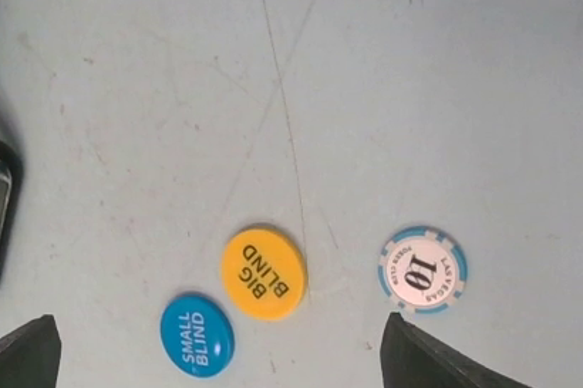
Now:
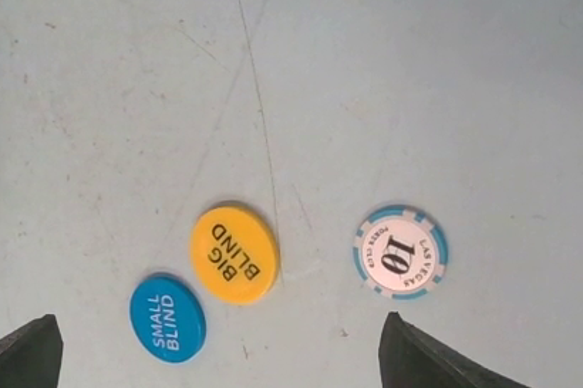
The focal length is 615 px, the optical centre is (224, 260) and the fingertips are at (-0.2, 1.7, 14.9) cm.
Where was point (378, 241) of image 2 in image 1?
[402, 259]
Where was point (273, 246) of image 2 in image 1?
[302, 265]
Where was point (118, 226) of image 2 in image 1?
[150, 248]
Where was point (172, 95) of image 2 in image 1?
[206, 126]
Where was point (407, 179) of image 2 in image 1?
[429, 203]
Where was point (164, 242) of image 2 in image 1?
[195, 262]
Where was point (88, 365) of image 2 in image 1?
[117, 382]
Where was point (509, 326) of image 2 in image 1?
[525, 337]
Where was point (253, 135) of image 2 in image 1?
[283, 163]
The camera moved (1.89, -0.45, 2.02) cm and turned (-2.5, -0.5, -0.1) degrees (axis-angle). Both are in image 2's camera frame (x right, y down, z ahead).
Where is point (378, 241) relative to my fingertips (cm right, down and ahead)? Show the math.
In image 1: (402, 259)
Lens distortion: small
Without the rotation = (402, 259) rotated by (2.5, 0.5, 0.1) degrees = (408, 232)
Parallax in x = 408 - 378 = 30 px
Pixels from centre = 408 - 224 = 184 px
Depth = (focal length * move right - pixels from centre * move ahead) / parallax = (615 * 1.89 - 184 * 2.02) / 30 = (1162.35 - 371.68) / 30 = 790.67 / 30 = 26.4 cm
Right of the camera = (x - centre x) * depth / focal length = (378 - 224) * 26.4 / 615 = 6.6 cm
Down from the camera = (y - centre y) * depth / focal length = (241 - 260) * 26.4 / 615 = -0.8 cm
Offset = (right, down, depth) - fingertips = (6.6, -0.8, 26.4) - (-0.2, 1.7, 14.9) = (6.8, -2.5, 11.5) cm
Between the fingers? no
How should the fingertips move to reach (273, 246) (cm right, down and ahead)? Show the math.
In image 1: (302, 265)
Lens distortion: small
Without the rotation = (302, 265) rotated by (2.5, 0.5, 0.1) degrees = (308, 238)
Parallax in x = 308 - 273 = 35 px
Pixels from centre = 308 - 224 = 84 px
Depth = (focal length * move right - pixels from centre * move ahead) / parallax = (615 * 1.89 - 84 * 2.02) / 35 = (1162.35 - 169.68) / 35 = 992.67 / 35 = 28.4 cm
Right of the camera = (x - centre x) * depth / focal length = (273 - 224) * 28.4 / 615 = 2.3 cm
Down from the camera = (y - centre y) * depth / focal length = (246 - 260) * 28.4 / 615 = -0.6 cm
Offset = (right, down, depth) - fingertips = (2.3, -0.6, 28.4) - (-0.2, 1.7, 14.9) = (2.5, -2.3, 13.5) cm
Between the fingers? no
